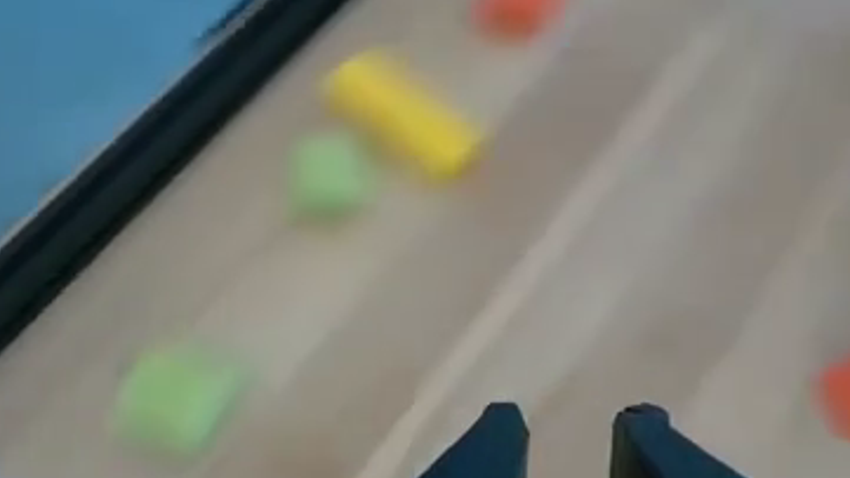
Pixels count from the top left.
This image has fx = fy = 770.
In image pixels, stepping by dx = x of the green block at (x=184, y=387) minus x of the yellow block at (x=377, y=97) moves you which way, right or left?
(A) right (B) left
(B) left
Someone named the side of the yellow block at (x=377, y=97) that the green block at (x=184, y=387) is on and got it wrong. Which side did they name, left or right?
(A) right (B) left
(A) right
